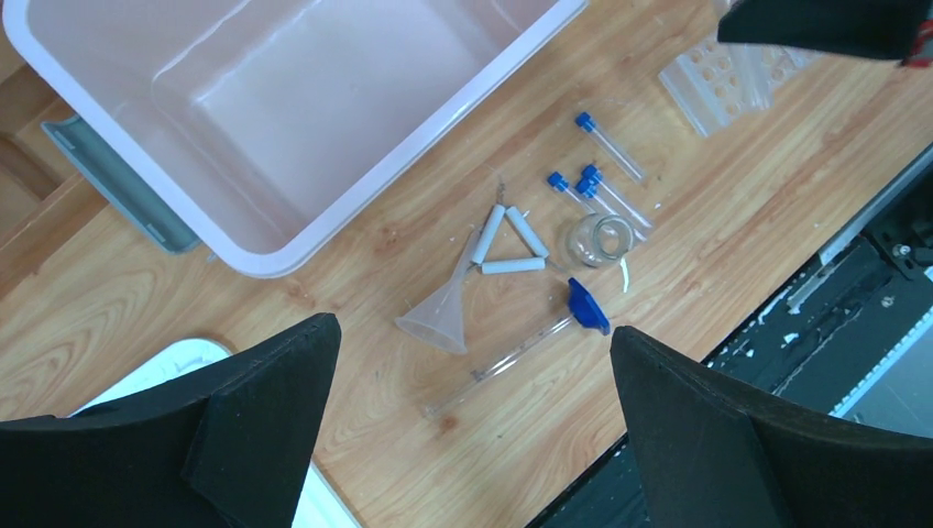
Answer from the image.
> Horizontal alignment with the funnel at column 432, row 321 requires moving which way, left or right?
left
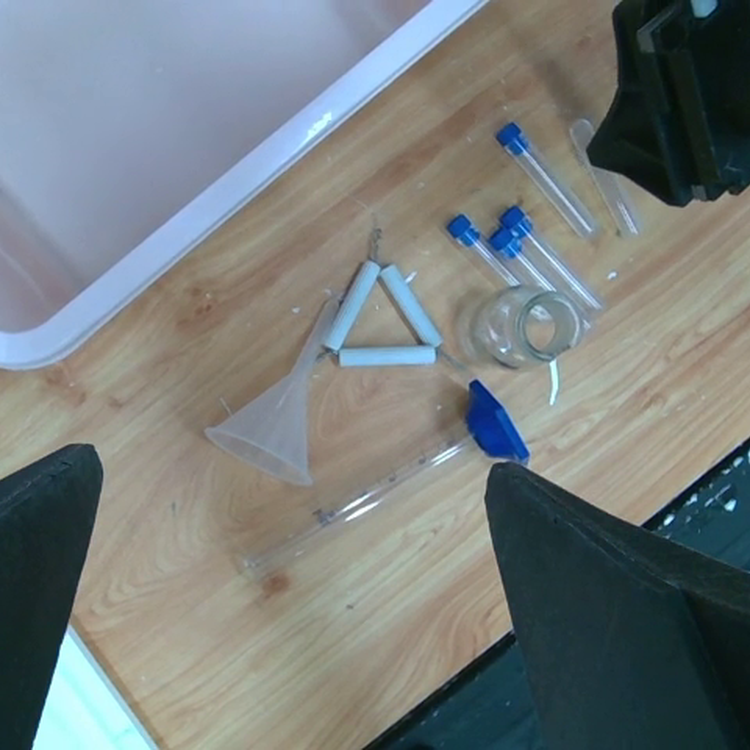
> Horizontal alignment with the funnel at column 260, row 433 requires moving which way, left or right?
left
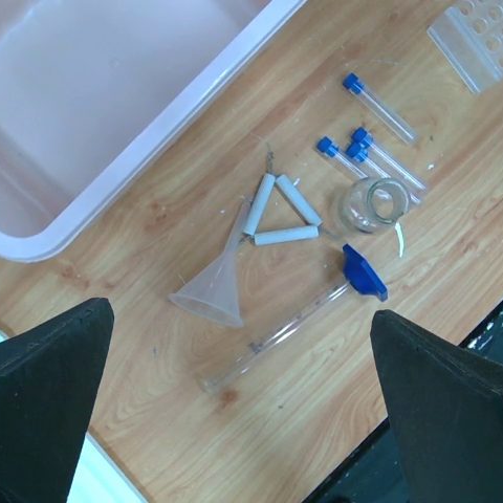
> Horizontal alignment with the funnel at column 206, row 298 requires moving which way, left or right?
left
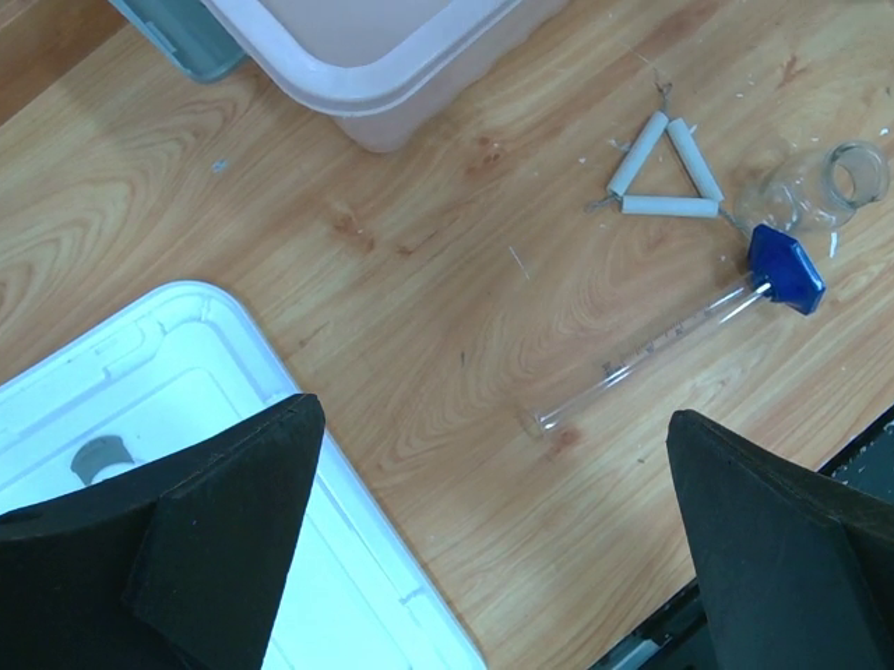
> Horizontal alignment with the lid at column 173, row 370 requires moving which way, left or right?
left
